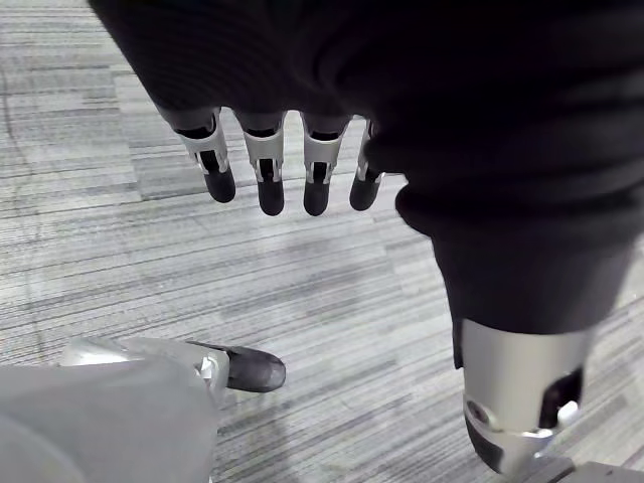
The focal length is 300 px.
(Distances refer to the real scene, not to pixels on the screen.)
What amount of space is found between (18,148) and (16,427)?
62.0 cm

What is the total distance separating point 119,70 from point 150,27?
0.772m

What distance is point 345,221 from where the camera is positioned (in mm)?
676

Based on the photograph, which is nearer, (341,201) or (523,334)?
(523,334)

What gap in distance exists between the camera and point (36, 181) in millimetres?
514

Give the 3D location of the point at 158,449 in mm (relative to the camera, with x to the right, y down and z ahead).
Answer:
(-111, 128, 195)

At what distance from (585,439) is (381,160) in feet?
3.105

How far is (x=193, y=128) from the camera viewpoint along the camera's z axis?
0.110m

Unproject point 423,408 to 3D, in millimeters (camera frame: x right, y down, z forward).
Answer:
(180, 305, 590)

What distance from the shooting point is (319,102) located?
0.267ft

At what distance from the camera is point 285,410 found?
51.9 centimetres

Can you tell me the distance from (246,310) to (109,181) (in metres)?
0.340

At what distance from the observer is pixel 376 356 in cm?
59.6

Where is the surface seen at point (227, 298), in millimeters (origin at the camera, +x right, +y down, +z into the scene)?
(-186, 86, 549)

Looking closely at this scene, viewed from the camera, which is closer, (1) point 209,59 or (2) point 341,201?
(1) point 209,59

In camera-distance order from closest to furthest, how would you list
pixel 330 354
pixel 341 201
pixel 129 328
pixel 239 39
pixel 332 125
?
pixel 239 39
pixel 332 125
pixel 129 328
pixel 330 354
pixel 341 201

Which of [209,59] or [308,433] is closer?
[209,59]

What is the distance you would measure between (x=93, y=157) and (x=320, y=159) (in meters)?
0.606

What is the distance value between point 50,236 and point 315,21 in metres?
0.636

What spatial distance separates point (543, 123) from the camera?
0.153ft

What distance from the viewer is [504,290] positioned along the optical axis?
6.4cm

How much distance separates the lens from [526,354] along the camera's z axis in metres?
0.075

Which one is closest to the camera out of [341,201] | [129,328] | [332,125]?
[332,125]
